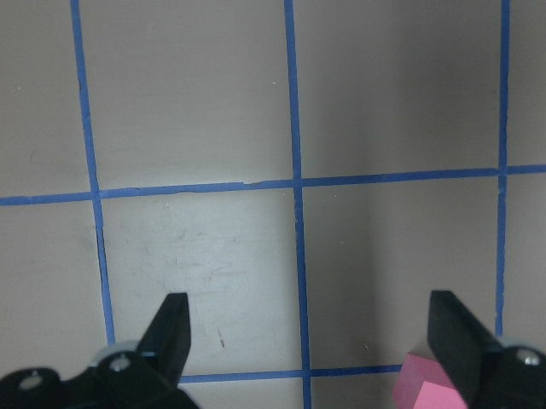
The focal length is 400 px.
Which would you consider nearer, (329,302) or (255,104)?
(255,104)

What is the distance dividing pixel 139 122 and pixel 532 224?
0.475 meters

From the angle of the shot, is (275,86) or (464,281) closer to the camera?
(275,86)

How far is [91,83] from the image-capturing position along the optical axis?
450 millimetres

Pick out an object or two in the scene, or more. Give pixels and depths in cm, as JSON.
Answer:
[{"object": "pink cube", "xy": [426, 383], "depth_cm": 43.0}]

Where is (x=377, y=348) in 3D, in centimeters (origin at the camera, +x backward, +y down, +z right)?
(-49.2, 18.0, 12.0)

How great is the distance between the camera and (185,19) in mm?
441

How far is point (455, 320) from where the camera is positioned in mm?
122

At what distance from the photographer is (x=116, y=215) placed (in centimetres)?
47.0

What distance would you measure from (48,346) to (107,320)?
0.083 meters

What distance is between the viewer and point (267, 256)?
477mm

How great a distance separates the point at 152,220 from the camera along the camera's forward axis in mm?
471

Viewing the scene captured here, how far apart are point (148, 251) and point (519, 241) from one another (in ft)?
1.450

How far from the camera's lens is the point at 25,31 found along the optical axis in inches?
17.43

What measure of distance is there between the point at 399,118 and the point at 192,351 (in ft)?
1.226

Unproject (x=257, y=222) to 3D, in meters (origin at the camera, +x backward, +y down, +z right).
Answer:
(-0.471, 0.023, -0.027)

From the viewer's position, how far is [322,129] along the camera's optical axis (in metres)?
0.457
